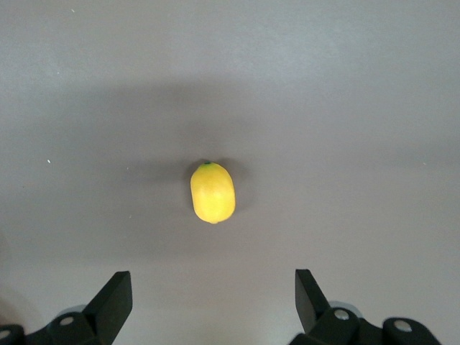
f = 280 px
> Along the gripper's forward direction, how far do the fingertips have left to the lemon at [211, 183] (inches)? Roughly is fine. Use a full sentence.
The gripper's remaining advance to be level with the lemon at [211, 183] is 8 inches.
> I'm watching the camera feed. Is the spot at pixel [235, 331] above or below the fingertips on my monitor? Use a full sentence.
The spot at pixel [235, 331] appears below the fingertips in the photo.
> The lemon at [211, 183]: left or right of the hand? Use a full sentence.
To line up with the lemon at [211, 183], the gripper must shift left.
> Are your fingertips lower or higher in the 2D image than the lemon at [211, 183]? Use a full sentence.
The fingertips are lower in the 2D image.
